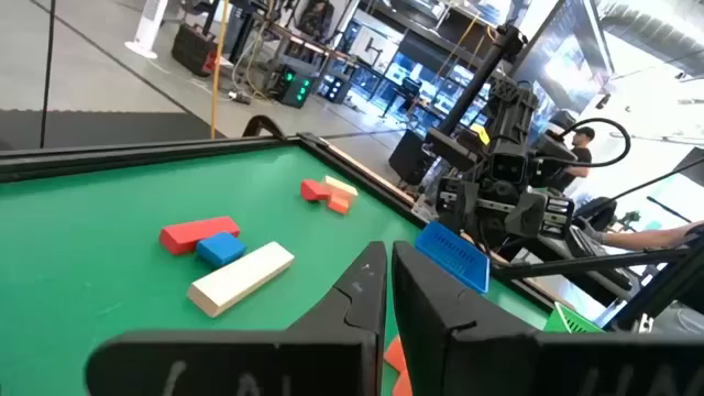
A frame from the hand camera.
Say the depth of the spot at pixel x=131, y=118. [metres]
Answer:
Around 2.233 metres
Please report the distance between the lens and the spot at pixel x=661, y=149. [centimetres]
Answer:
Around 406.1 centimetres
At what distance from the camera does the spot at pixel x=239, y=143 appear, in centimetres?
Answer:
Around 57.1 centimetres
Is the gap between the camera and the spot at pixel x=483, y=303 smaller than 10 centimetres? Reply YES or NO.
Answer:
YES
